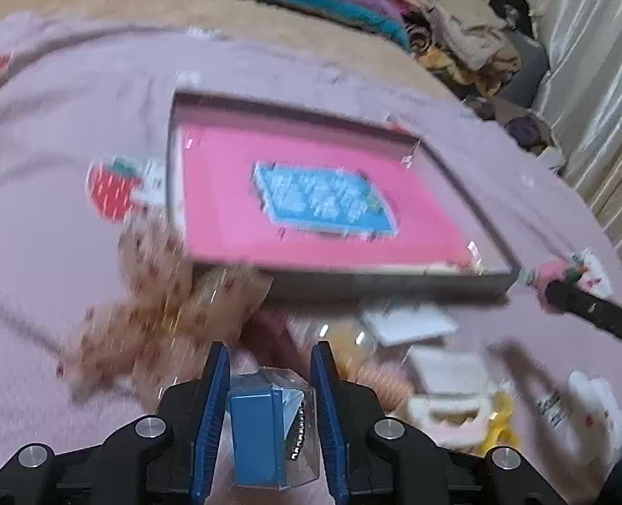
**Which of pixel [576, 403] and pixel [426, 104] is the camera farther from?**
pixel [426, 104]

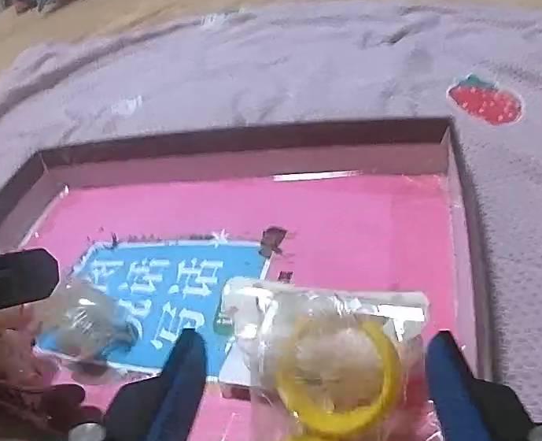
**Which of pixel [185, 169] and pixel [363, 131] is the camera farther from?**
pixel [185, 169]

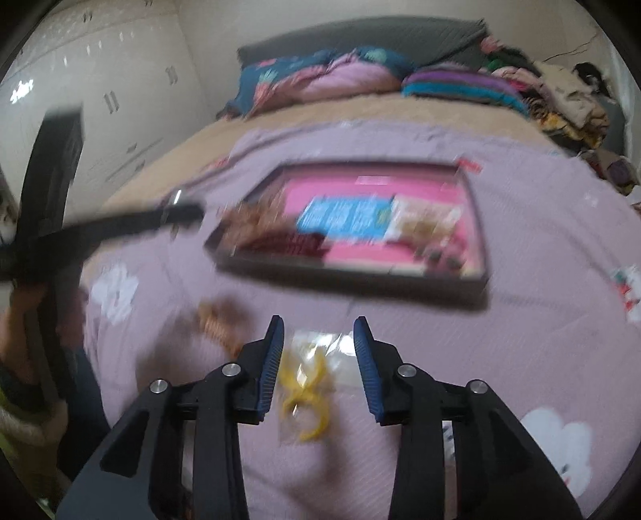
**Which of pixel [127, 169] and pixel [476, 144] is the camera farther from?**
pixel [127, 169]

